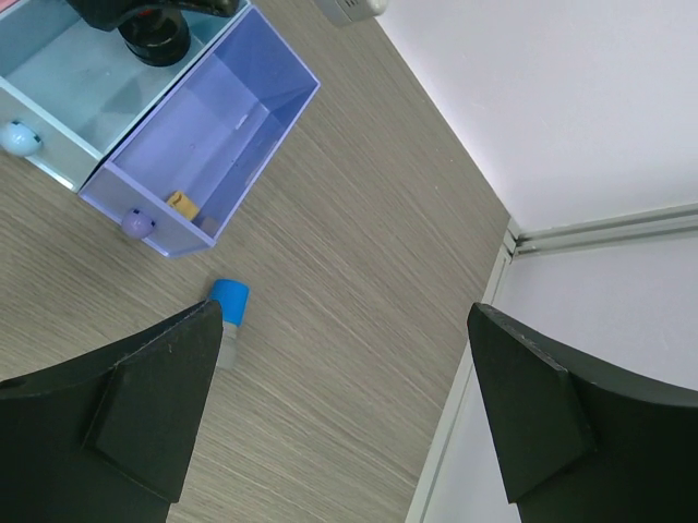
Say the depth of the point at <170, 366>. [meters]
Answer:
around 0.11 m
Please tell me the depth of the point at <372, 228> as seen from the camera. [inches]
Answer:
around 18 in
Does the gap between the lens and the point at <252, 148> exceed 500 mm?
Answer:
nope
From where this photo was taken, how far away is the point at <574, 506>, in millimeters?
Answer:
around 81 mm
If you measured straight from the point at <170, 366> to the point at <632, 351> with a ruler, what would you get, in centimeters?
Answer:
around 55 cm
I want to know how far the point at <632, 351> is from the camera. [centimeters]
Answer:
around 50 cm
